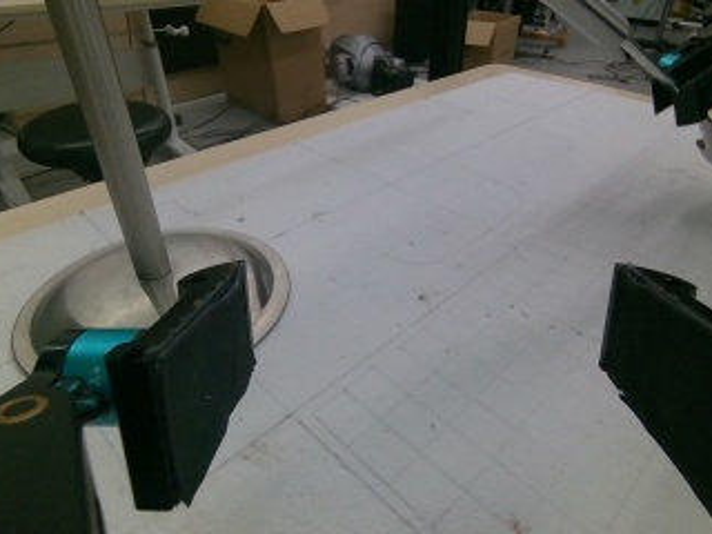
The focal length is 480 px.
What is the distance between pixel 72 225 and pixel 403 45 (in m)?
2.938

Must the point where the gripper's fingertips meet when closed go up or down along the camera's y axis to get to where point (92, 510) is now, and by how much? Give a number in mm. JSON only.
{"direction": "down", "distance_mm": 16}

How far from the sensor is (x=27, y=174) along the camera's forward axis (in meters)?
1.778

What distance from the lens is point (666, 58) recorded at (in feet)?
0.929

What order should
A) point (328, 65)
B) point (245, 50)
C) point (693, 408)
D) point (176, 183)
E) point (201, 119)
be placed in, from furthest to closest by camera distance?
point (328, 65) > point (201, 119) > point (245, 50) > point (176, 183) > point (693, 408)

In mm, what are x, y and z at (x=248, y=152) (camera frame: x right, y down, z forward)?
(-101, -108, 463)

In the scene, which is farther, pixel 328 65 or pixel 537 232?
pixel 328 65

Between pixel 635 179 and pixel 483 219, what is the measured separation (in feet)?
0.540

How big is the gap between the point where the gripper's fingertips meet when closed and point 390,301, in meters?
0.171

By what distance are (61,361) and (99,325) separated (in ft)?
0.695

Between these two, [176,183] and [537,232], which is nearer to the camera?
[537,232]

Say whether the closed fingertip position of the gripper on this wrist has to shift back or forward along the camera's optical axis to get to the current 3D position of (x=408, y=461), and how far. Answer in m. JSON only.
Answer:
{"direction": "forward", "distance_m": 0.088}

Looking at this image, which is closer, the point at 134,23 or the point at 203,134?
the point at 134,23

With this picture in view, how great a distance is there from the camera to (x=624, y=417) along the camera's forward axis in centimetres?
21.4

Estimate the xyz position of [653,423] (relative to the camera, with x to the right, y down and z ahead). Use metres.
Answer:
(0.053, 0.028, 0.083)

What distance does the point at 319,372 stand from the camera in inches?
9.49

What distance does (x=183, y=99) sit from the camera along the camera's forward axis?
249.4 cm

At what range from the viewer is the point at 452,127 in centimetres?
51.4

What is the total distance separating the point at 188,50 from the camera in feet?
7.836

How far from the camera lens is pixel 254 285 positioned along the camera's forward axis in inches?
11.58

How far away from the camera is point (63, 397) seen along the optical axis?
65 millimetres

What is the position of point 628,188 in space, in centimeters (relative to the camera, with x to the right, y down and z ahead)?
(23.3, -6.7, 39.9)

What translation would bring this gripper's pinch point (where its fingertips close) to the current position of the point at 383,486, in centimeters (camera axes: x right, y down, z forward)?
(-0.4, 8.0, 8.0)

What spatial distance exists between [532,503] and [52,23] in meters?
0.274

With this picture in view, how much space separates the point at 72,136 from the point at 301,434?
1089 mm

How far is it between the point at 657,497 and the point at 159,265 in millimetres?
261

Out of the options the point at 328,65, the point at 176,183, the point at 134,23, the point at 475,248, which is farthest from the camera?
the point at 328,65
